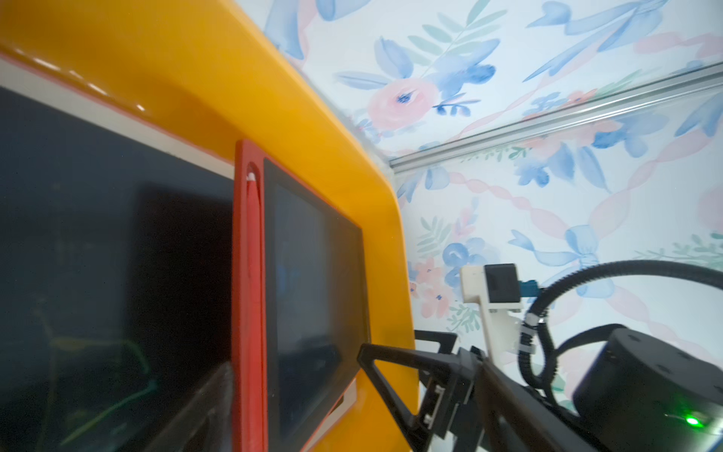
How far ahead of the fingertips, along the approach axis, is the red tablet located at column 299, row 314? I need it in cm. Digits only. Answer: 6.2
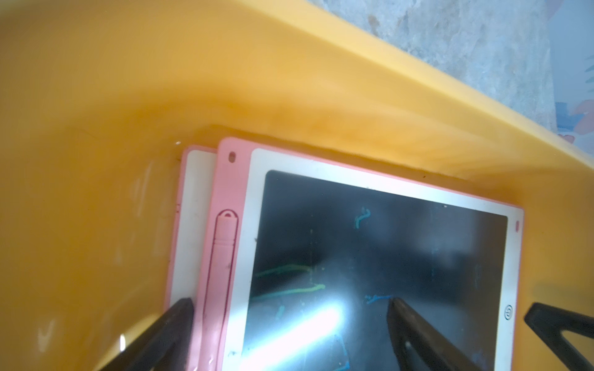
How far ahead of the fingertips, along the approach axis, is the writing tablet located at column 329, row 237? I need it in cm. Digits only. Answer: 3.2
